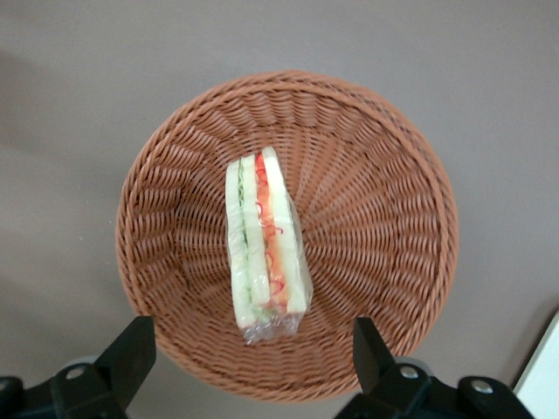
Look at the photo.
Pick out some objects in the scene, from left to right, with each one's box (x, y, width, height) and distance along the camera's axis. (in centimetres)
- brown wicker basket: [116, 72, 342, 330], 32.3 cm
- wrapped sandwich: [225, 148, 88, 196], 22.5 cm

